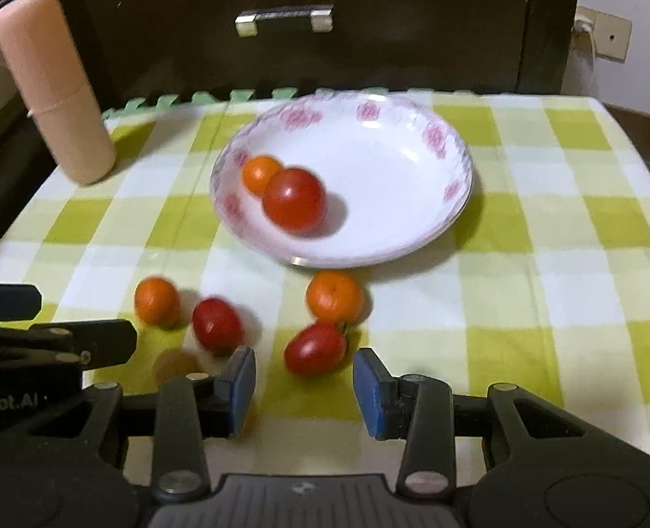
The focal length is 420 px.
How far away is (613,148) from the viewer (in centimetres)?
31.0

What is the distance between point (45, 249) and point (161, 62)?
0.791 ft

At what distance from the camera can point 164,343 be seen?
24.8 cm

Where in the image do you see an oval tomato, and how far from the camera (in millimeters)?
(315, 349), 218 millimeters

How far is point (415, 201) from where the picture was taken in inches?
11.46

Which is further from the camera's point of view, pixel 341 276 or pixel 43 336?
pixel 341 276

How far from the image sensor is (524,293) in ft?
0.804

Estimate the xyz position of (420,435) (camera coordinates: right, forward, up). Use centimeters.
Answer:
(1.8, 7.3, -3.2)

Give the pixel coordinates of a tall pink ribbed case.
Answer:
[53, 85]

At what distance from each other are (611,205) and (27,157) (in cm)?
57.6

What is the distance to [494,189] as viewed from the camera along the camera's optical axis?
301mm

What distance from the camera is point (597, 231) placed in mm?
264

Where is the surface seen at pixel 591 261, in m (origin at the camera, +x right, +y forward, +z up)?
(0.185, 0.250, 0.001)

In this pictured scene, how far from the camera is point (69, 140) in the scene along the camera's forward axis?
1.005 feet

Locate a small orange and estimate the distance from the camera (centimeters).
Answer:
[261,173], 28.6 centimeters

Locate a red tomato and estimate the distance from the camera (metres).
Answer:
(295, 200), 0.258 metres

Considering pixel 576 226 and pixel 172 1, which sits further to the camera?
pixel 172 1

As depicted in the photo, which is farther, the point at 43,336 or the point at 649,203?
the point at 649,203

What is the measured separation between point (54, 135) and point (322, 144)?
0.776 ft

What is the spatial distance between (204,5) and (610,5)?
2.425 feet

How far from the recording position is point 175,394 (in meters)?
0.085
